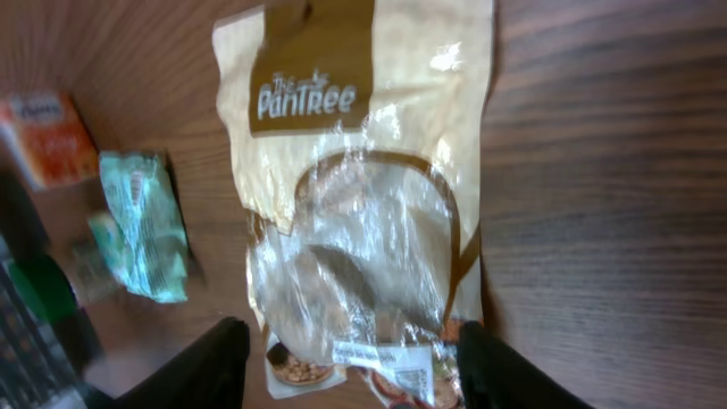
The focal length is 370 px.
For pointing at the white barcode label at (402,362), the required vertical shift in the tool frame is down.
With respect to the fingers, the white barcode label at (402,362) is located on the right.
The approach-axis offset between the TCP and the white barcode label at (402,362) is 5.1 centimeters.
